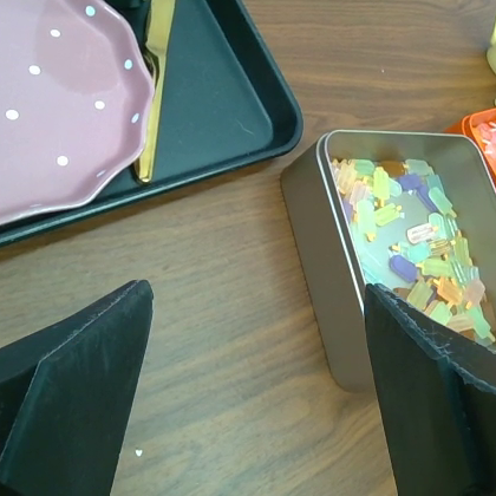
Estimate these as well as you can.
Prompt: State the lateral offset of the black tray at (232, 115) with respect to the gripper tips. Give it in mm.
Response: 30 millimeters left or so.

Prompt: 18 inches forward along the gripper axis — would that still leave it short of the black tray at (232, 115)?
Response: No.

